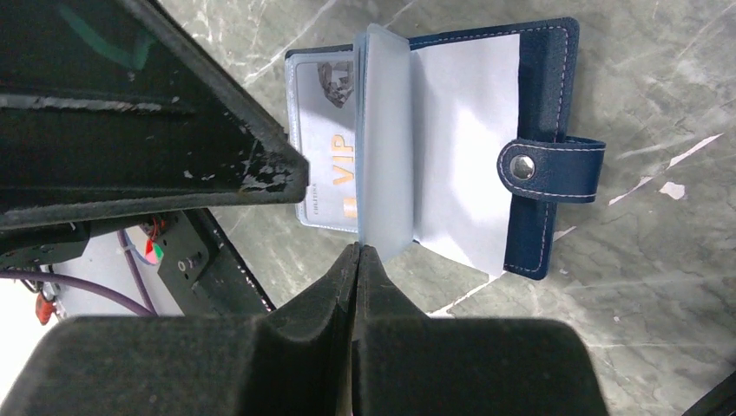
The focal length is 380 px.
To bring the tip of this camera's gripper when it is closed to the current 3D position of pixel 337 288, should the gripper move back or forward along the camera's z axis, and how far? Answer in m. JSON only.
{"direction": "back", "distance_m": 0.052}

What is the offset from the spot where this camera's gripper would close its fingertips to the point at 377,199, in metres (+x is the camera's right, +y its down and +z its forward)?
(0.007, -0.021, 0.011)

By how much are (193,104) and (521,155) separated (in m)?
0.11

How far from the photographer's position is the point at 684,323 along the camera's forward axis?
15.1cm

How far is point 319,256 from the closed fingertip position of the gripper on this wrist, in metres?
0.12

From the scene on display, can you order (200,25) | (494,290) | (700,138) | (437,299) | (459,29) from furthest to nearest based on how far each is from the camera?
1. (200,25)
2. (437,299)
3. (494,290)
4. (459,29)
5. (700,138)

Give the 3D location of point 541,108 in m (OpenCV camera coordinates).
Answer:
(0.064, -0.038, 0.144)

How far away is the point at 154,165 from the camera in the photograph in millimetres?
90

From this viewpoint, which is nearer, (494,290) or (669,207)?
(669,207)

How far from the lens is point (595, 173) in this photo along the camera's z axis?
134 mm

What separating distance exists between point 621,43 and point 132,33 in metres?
0.16

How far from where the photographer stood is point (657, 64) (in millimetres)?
136

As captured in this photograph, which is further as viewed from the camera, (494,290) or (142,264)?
(142,264)

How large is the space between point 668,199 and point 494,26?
9.9cm

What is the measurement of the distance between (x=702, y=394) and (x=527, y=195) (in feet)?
0.37

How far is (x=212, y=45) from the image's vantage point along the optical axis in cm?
26.9

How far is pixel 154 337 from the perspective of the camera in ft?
0.10

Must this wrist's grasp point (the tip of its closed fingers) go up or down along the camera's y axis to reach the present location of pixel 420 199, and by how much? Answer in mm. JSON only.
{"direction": "up", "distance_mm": 22}

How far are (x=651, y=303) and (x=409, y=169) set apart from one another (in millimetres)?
117

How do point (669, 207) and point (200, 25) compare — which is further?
point (200, 25)

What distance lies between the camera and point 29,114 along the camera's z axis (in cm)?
7.7

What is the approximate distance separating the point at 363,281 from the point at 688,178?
0.13 m

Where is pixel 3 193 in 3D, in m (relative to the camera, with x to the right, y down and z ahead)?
(-0.076, -0.003, 0.077)

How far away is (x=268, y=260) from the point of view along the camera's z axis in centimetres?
29.4

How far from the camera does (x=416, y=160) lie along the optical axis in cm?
18.1

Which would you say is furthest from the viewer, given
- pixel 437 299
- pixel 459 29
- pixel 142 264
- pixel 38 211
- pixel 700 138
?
pixel 142 264

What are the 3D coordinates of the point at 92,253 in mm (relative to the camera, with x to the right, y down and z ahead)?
(-379, 63, 500)
